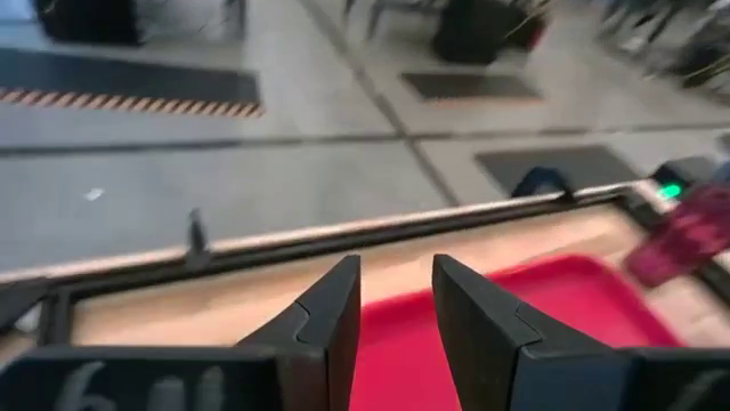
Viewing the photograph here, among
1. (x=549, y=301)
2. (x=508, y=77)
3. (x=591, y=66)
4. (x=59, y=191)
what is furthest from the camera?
(x=591, y=66)

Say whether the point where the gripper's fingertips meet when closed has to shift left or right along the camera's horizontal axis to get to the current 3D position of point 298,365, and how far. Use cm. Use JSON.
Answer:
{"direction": "left", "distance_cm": 1.8}

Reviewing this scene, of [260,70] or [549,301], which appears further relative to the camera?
[260,70]

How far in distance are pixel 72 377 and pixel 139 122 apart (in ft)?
6.794

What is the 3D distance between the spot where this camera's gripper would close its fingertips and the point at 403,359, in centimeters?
30.3

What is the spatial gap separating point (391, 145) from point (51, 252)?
160.4 centimetres

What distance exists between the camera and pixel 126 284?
1.157 feet

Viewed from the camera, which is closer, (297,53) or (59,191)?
(59,191)

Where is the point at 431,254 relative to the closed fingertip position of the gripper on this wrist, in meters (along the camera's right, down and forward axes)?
(0.076, 0.041, 0.384)

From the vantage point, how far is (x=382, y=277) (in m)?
0.445

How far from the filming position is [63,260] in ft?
4.006

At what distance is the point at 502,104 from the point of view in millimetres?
2984

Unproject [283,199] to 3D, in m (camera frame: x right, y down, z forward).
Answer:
(-0.374, -0.042, 1.648)

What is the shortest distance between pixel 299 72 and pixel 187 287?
2336mm

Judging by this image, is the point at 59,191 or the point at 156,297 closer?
the point at 156,297

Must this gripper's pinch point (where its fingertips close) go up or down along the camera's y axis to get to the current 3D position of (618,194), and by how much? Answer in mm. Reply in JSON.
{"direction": "up", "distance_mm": 46}

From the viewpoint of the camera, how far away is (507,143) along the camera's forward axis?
2542 millimetres

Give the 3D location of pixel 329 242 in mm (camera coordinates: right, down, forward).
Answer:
(-47, 41, 450)

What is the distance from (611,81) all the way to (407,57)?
2.706 meters

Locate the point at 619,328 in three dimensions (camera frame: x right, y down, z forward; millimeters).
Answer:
(337, 159, 487)

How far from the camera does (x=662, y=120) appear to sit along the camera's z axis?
3.746m

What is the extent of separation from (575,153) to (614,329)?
8.471 ft

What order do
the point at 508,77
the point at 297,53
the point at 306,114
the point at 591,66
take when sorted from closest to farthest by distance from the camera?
1. the point at 306,114
2. the point at 297,53
3. the point at 508,77
4. the point at 591,66

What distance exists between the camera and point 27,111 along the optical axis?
1.634 meters

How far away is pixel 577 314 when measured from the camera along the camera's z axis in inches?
19.08

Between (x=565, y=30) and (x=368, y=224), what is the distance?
5886mm

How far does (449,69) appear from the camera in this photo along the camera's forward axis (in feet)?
10.570
